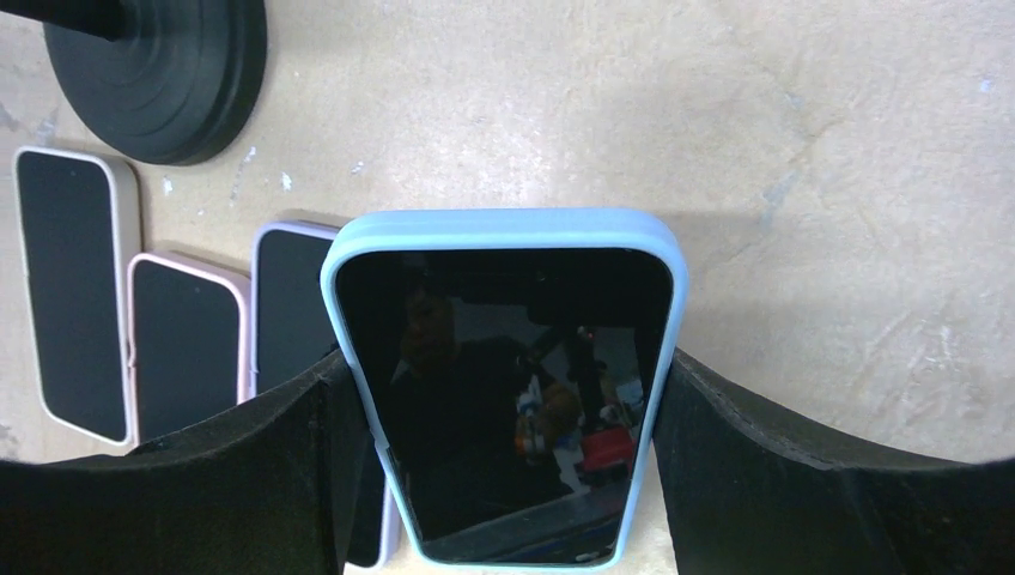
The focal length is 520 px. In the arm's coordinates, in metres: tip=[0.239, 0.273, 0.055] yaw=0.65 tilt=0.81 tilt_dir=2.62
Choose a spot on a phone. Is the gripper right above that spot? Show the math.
Phone: at (503, 383)
Where the gripper would land: (511, 349)
Offset right in the picture ≈ 0.009 m
Offset up in the picture ≈ -0.002 m
Picture right, in the arm's axes = (cos(yaw), sin(yaw)) = (cos(0.65), sin(0.65)) = (0.796, 0.605)
Picture up, in the arm's axes = (-sin(yaw), cos(yaw)) = (-0.605, 0.796)
Move = offset right * picture right + offset up * picture up = 0.009 * (0.796, 0.605) + (-0.002) * (-0.605, 0.796) = (0.008, 0.004) m
Target = tip + move = (0.239, 0.273) + (0.008, 0.004) = (0.247, 0.277) m
Distance to move = sqrt(0.008^2 + 0.004^2) = 0.009 m
Lined up (within 0.02 m)? 0.009 < 0.02, so yes
